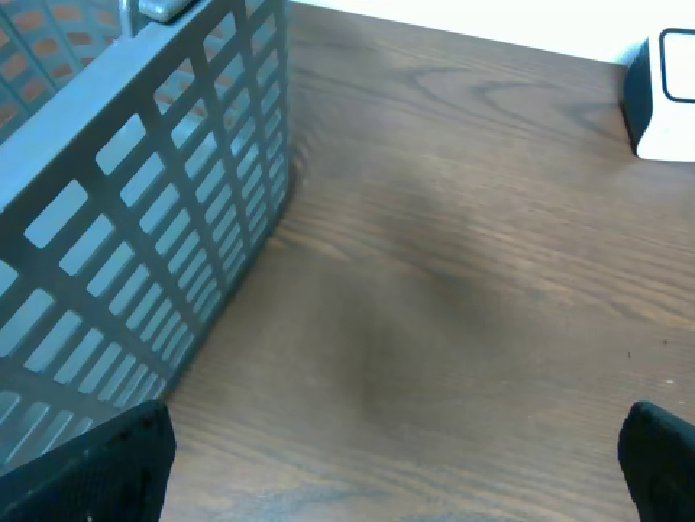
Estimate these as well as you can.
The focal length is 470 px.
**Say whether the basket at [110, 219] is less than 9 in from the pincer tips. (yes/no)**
Yes

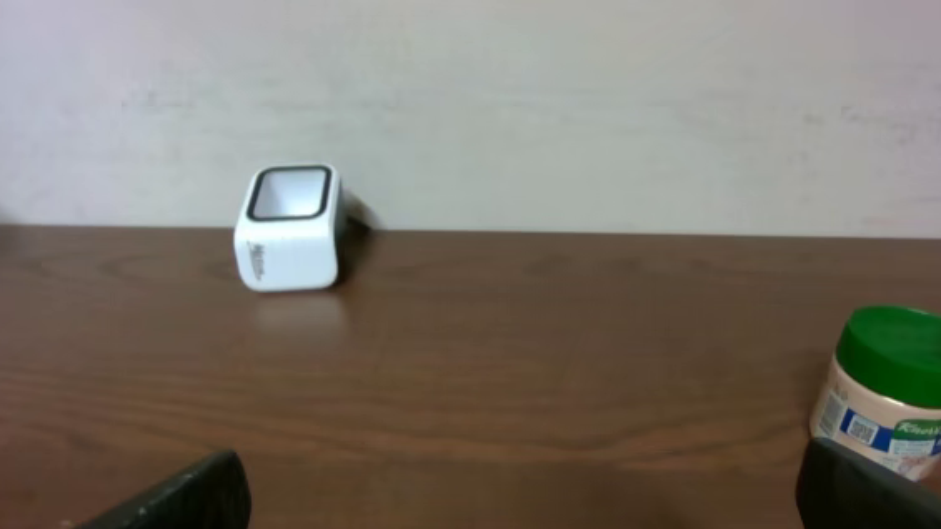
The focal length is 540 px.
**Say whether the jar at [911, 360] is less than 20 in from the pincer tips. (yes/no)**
Yes

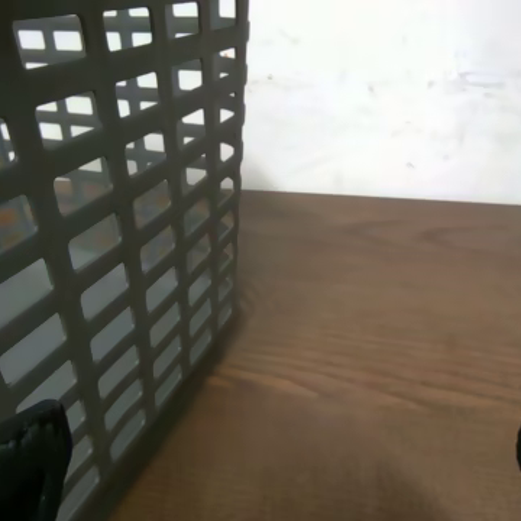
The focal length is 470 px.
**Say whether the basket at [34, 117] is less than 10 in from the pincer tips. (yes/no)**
Yes

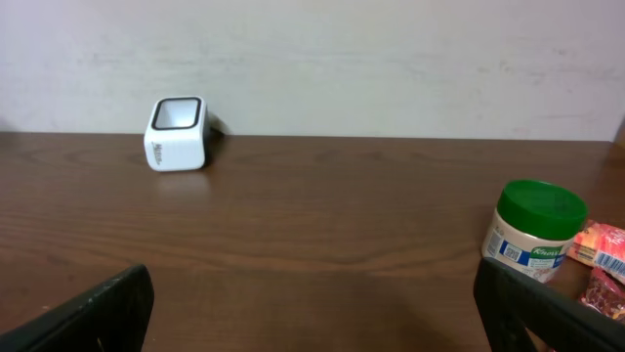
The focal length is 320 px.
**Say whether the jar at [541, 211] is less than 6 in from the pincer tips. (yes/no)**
No

